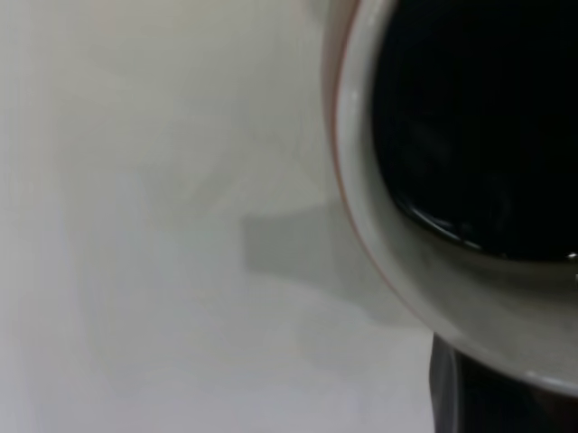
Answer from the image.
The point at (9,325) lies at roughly 22.5 cm from the camera.
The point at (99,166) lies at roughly 18.9 cm from the camera.
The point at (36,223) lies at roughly 20.4 cm from the camera.
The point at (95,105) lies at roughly 18.1 cm from the camera.
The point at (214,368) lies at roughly 21.5 cm from the camera.
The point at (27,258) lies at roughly 21.1 cm from the camera.
